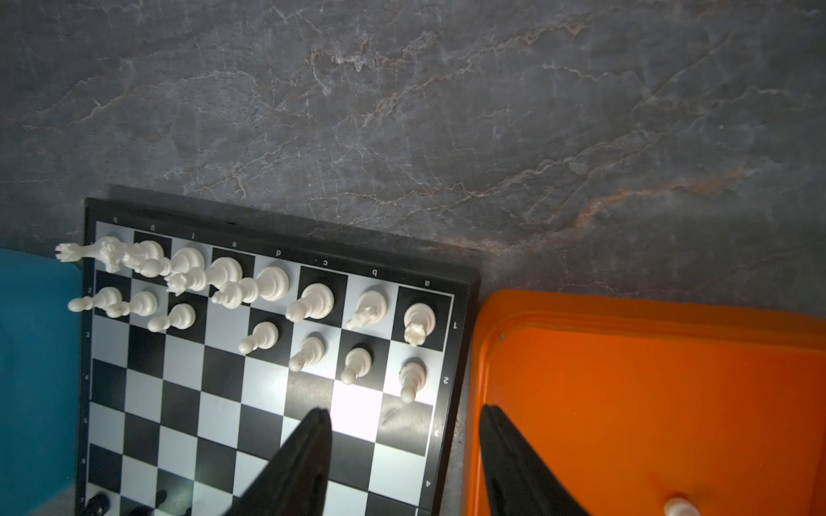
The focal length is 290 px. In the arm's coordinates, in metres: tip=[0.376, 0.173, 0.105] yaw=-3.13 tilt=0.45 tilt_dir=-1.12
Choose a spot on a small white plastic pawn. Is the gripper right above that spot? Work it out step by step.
Small white plastic pawn: pixel (262, 339)
Going straight down, the gripper lands at: (427, 340)
Gap right in the image ≈ -0.100 m
Gap up in the image ≈ -0.002 m
Image right, in the arm's axes = (cos(yaw), sin(yaw)) = (cos(-3.13), sin(-3.13)) = (-1.000, -0.012)
Image up, in the arm's axes = (-sin(yaw), cos(yaw)) = (0.012, -1.000)
Move = gap right · image right + gap up · image up = -0.100 · (-1.000, -0.012) + (-0.002) · (0.012, -1.000) = (0.100, 0.003) m
Goal = tip + move = (0.376, 0.173) + (0.100, 0.003) = (0.476, 0.176) m
Distance to move = √(0.100² + 0.003²) = 0.100 m
Lined up (within 0.02 m)? 0.100 ≥ 0.02, so no
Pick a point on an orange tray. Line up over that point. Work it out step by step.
Orange tray: pixel (661, 402)
Going straight down, the gripper lands at: (427, 340)
Gap right in the image ≈ 0.131 m
Gap up in the image ≈ -0.030 m
Image right, in the arm's axes = (cos(yaw), sin(yaw)) = (cos(-3.13), sin(-3.13)) = (-1.000, -0.012)
Image up, in the arm's axes = (-sin(yaw), cos(yaw)) = (0.012, -1.000)
Move = gap right · image right + gap up · image up = 0.131 · (-1.000, -0.012) + (-0.030) · (0.012, -1.000) = (-0.131, 0.028) m
Goal = tip + move = (0.376, 0.173) + (-0.131, 0.028) = (0.245, 0.201) m
Distance to move = √((-0.131)² + 0.028²) = 0.134 m
Lined up to begin with (within 0.02 m)? 0.134 ≥ 0.02, so no
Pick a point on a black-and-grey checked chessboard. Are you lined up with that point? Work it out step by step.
Black-and-grey checked chessboard: pixel (190, 411)
Going straight down, the gripper lands at: (427, 340)
Gap right in the image ≈ -0.166 m
Gap up in the image ≈ -0.057 m
Image right, in the arm's axes = (cos(yaw), sin(yaw)) = (cos(-3.13), sin(-3.13)) = (-1.000, -0.012)
Image up, in the arm's axes = (-sin(yaw), cos(yaw)) = (0.012, -1.000)
Move = gap right · image right + gap up · image up = -0.166 · (-1.000, -0.012) + (-0.057) · (0.012, -1.000) = (0.165, 0.059) m
Goal = tip + move = (0.376, 0.173) + (0.165, 0.059) = (0.541, 0.232) m
Distance to move = √(0.165² + 0.059²) = 0.175 m
Lined up (within 0.02 m)? 0.175 ≥ 0.02, so no
